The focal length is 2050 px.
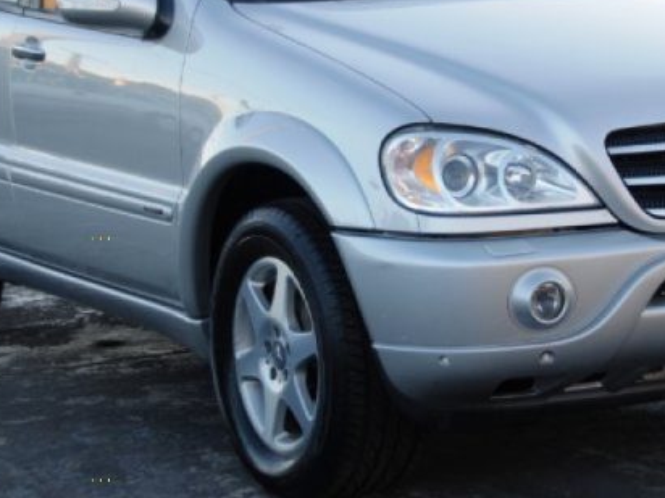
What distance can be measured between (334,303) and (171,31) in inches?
45.5

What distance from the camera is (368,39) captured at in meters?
5.19

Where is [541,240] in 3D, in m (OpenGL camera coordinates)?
(0.48, 0.02, -4.68)

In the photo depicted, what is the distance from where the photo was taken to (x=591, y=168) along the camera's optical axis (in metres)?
4.75

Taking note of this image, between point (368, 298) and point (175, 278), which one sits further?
point (175, 278)

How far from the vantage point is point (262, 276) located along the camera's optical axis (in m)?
5.29

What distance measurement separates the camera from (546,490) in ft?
17.4

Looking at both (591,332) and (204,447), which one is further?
(204,447)

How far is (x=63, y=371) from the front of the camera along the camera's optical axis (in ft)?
23.3

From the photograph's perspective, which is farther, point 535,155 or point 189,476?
point 189,476

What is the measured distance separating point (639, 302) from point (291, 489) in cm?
106

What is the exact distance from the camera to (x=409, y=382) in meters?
4.75

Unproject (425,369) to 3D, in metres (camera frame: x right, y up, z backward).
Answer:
(0.21, -0.28, -4.70)

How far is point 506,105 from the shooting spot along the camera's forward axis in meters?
4.82

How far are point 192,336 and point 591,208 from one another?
142cm

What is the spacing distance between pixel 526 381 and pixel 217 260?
1181 mm

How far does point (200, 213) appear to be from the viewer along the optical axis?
5.51 m

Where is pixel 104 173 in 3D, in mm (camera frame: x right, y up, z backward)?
(-663, 221, -5977)

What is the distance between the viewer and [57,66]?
6199mm

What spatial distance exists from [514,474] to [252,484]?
2.28 feet

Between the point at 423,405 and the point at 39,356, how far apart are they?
287 cm
